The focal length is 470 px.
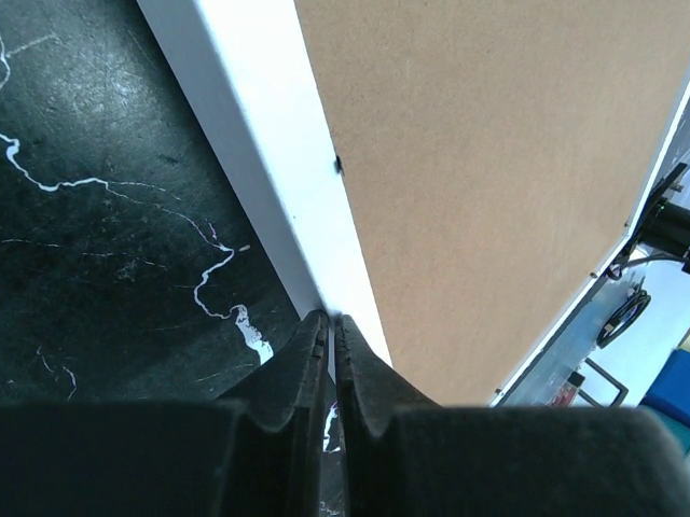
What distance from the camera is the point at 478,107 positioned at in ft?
0.516

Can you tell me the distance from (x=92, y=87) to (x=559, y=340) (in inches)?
25.90

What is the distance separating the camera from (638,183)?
0.404 metres

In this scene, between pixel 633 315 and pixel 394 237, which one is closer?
pixel 394 237

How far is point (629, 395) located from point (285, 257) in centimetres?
280.2

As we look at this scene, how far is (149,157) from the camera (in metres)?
0.104

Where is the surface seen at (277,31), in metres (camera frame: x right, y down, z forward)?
(-0.012, -0.041, 0.085)

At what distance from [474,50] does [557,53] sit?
6.2 cm

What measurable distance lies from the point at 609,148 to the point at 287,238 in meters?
0.252

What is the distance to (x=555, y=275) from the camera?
33.7cm

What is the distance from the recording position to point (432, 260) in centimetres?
18.6

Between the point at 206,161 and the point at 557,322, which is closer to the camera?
the point at 206,161

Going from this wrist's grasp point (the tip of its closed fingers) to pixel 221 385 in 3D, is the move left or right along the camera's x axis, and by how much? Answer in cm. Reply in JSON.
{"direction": "left", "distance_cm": 3.8}

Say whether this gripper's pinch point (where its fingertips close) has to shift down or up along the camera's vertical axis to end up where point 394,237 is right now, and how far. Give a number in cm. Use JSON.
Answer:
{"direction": "up", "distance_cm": 2.6}

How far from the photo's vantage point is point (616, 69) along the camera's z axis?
0.775ft

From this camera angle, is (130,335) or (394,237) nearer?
(130,335)

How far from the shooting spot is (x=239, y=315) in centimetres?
15.1

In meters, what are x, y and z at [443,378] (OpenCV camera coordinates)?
(0.056, 0.068, 0.263)

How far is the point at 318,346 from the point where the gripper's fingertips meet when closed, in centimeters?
3.4

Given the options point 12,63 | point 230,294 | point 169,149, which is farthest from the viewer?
point 230,294

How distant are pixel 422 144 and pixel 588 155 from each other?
0.549 ft

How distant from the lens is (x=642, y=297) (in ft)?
3.217

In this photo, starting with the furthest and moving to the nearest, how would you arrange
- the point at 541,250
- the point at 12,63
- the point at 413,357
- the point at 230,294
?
1. the point at 541,250
2. the point at 413,357
3. the point at 230,294
4. the point at 12,63

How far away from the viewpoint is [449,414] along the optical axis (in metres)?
0.033

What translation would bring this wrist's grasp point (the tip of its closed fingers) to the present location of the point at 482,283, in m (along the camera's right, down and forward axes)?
(0.075, -0.006, 0.088)

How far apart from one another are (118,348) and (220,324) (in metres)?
0.032

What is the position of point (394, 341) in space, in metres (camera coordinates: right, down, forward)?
(0.020, 0.035, 0.196)
